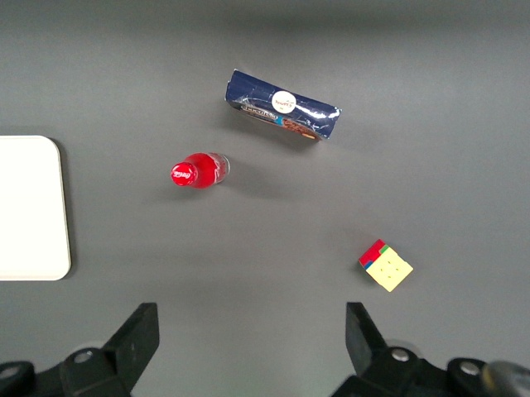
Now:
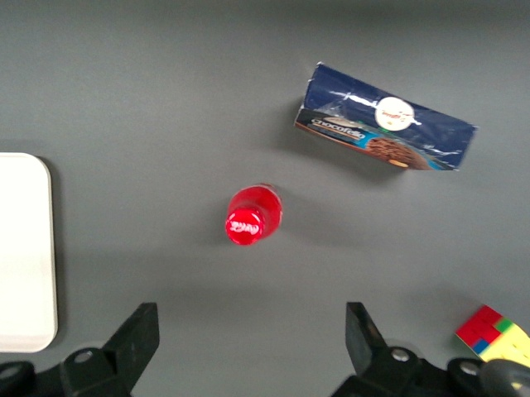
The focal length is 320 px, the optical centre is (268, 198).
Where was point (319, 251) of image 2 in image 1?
[257, 202]
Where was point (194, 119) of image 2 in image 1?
[162, 107]
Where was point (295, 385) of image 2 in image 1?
[244, 300]
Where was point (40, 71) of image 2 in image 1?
[47, 74]
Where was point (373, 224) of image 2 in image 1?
[296, 181]
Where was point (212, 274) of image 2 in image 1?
[181, 221]
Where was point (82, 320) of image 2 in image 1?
[88, 257]
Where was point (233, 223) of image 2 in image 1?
[175, 172]
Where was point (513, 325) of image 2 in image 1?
[389, 248]
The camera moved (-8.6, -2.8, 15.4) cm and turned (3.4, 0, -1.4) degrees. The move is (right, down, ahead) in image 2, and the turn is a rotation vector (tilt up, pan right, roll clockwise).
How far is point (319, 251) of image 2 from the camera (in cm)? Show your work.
In image 1: (257, 202)
Lens distortion: small
Without the rotation = (257, 202) rotated by (-3.4, 0, 1.4) degrees = (257, 221)
Disparity in x = 257 - 319 = -62 px
Pixels from centre = 257 - 268 = -11 px
Depth = (focal length × move right - pixels from centre × move ahead) / disparity = (320 × (-8.6) - (-11) × 15.4) / (-62) = (-2752 - (-169.4)) / (-62) = -2582.6 / (-62) = 41.7 cm
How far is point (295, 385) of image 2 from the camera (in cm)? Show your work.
In image 1: (244, 300)
Lens distortion: small
Without the rotation = (244, 300) rotated by (-3.4, 0, 1.4) degrees = (241, 321)
Disparity in y = 321 - 385 = -64 px
Pixels from centre = 321 - 198 = 123 px
Depth = (focal length × move down - pixels from centre × move ahead) / disparity = (320 × (-2.8) - 123 × 15.4) / (-64) = (-896 - 1894.2) / (-64) = -2790.2 / (-64) = 43.6 cm
